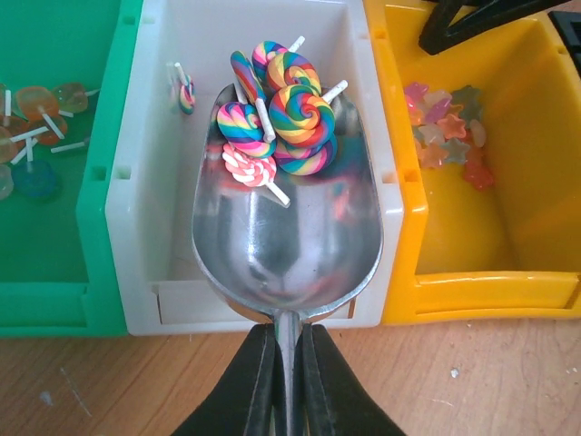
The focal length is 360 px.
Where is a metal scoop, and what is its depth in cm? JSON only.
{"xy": [289, 263], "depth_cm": 12.1}
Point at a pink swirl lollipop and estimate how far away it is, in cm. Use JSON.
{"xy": [252, 172], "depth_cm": 13.3}
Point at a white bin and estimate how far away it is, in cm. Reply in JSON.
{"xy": [168, 297], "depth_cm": 15.4}
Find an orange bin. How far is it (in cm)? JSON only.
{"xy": [495, 252], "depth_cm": 23.2}
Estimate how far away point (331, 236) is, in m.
0.124
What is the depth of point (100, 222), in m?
0.135
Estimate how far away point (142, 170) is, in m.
0.146
